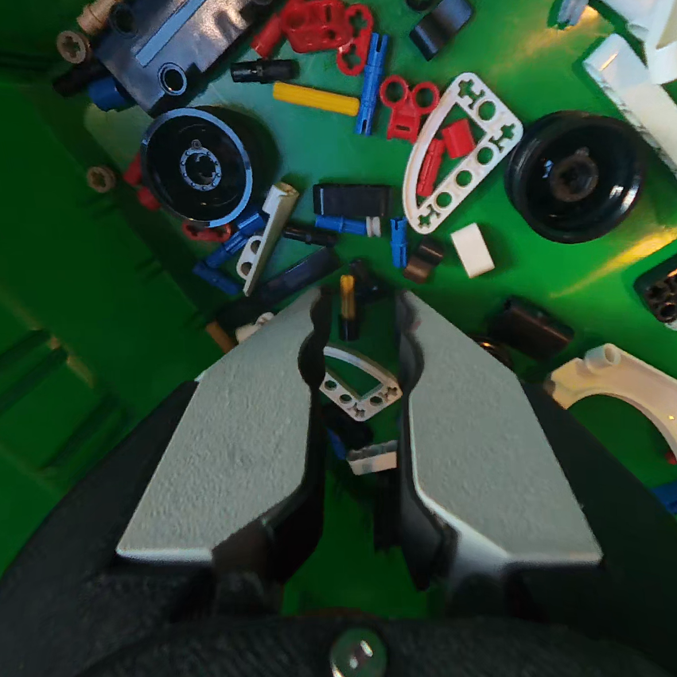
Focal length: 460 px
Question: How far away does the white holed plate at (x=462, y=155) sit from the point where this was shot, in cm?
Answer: 12.4 centimeters

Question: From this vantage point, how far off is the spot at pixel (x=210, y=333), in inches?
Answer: 6.5 inches

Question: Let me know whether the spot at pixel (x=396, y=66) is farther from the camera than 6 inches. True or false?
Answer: false

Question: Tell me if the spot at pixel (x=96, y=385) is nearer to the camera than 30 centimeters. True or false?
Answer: true

